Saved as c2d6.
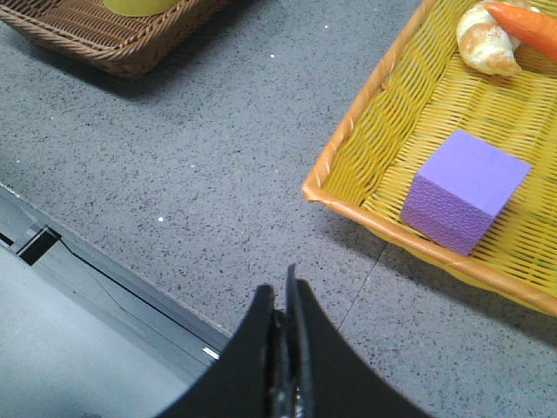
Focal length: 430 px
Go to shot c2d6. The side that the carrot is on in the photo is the right.
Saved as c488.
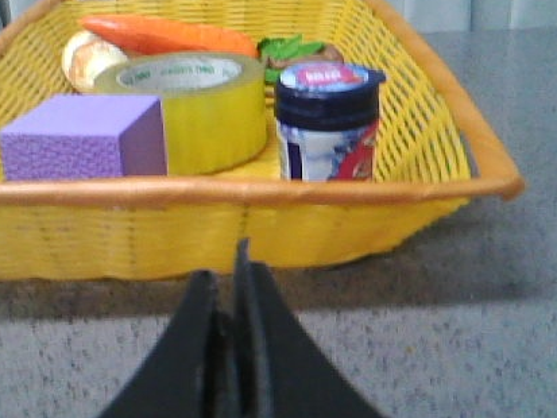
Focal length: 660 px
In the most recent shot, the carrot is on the left.
